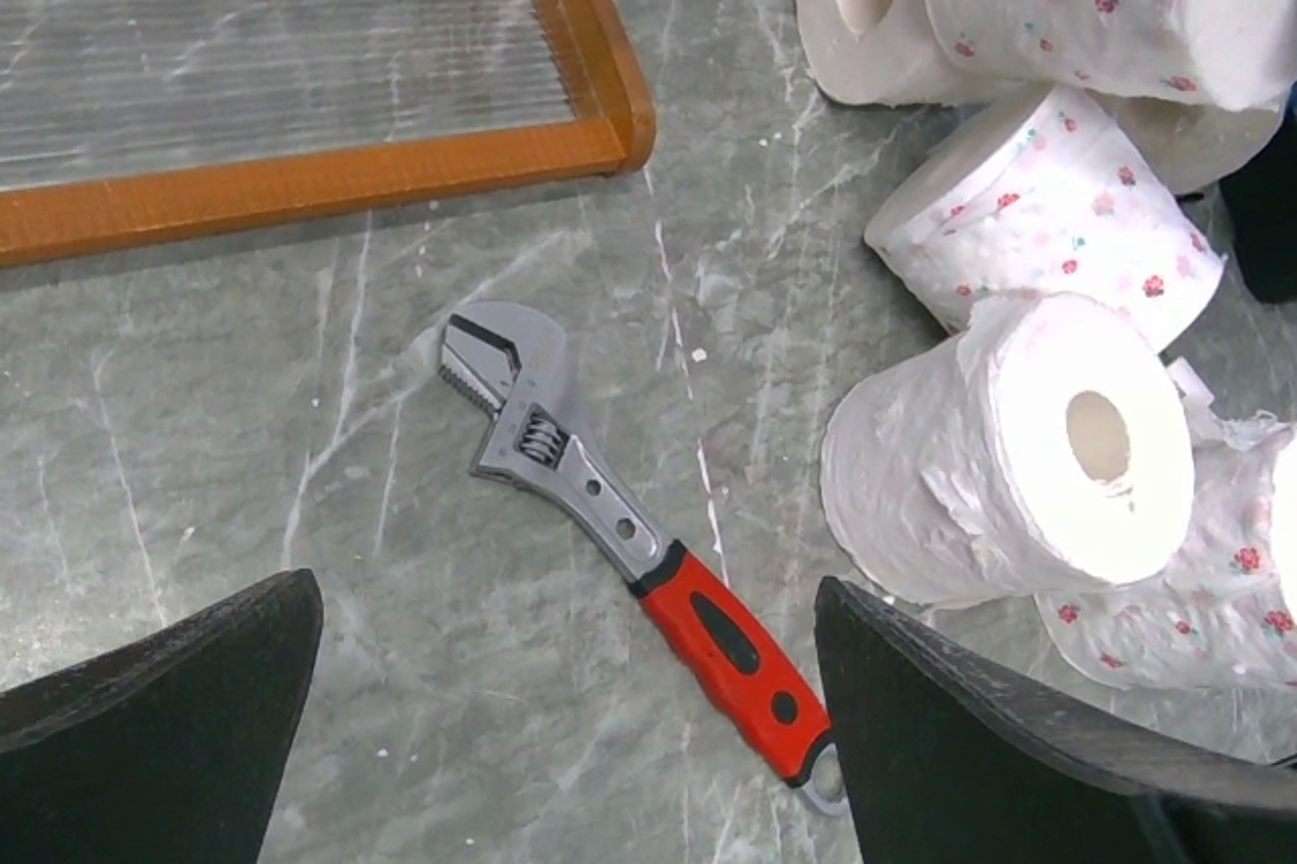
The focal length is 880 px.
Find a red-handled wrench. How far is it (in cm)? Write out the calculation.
Pixel: (508, 369)
Opposite edges: (456, 312), (775, 772)
Size in the image = sqrt((775 - 456)^2 + (772 - 312)^2) = 560 px
True size ≈ 22.2 cm
Distance from the camera = focal length * true size / size in the image = 880 * 22.2 / 560 = 34.9 cm
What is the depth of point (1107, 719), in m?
0.088
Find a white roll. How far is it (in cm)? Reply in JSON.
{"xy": [1008, 446], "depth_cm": 30.8}
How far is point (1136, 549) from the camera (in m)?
0.326
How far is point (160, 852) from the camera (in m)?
0.097
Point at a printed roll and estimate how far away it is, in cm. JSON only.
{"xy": [1198, 51], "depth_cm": 28.6}
